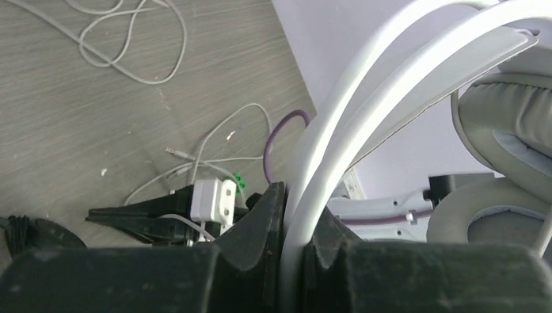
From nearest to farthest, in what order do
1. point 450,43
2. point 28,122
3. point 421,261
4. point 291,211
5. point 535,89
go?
point 421,261, point 450,43, point 291,211, point 535,89, point 28,122

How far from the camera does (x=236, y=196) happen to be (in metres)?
0.637

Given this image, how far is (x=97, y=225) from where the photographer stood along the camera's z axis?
18.38 inches

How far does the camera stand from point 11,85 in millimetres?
422

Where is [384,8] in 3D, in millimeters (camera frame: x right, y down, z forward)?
(224, -305, 681)

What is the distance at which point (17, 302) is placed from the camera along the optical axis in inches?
1.29

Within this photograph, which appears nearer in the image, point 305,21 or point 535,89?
point 535,89

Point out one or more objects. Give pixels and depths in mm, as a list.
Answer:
- grey-white ear cups (547, 129): 151 mm

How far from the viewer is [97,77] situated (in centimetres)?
49.3

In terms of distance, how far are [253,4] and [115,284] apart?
2.635 feet

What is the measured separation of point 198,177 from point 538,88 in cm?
50.9

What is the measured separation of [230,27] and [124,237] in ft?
1.444

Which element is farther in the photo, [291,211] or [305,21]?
[305,21]

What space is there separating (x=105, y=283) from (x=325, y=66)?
82.5 cm

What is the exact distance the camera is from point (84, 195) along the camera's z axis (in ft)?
1.511

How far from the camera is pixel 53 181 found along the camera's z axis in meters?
0.439

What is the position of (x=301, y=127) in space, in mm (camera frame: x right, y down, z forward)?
(61, -70, 809)

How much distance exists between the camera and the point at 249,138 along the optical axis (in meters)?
0.685
